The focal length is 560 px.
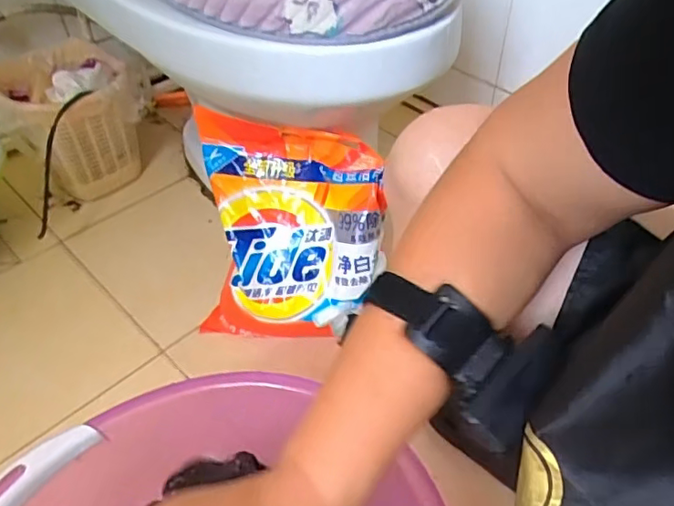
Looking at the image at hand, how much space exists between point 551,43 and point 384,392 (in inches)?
39.00

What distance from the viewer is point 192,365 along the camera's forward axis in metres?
0.80

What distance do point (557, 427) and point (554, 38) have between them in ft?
3.29

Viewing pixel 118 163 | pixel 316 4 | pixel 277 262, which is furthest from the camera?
pixel 118 163

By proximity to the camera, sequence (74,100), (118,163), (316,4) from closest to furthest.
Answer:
(316,4) → (74,100) → (118,163)

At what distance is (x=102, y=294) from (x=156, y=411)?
0.38 metres

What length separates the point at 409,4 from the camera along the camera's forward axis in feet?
1.89

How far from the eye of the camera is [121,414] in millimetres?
567

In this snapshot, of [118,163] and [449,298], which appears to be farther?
[118,163]

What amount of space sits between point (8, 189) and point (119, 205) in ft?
0.65

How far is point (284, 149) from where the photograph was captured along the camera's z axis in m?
0.76

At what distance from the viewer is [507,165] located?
0.919 ft

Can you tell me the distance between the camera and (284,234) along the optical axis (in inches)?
29.92

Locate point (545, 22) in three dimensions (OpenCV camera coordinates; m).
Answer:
(0.389, -0.429, 0.982)

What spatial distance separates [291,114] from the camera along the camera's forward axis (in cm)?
69.5

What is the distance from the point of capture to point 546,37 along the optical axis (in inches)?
40.17

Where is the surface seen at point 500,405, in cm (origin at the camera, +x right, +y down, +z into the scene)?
(8.4, 7.8, 28.1)

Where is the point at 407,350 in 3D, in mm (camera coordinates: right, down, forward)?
(36, 49, 283)

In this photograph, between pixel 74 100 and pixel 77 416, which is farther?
pixel 74 100

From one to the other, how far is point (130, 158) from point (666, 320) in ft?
3.37

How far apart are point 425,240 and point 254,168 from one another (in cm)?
49.8

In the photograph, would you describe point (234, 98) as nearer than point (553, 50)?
Yes

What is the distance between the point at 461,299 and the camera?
0.29 meters
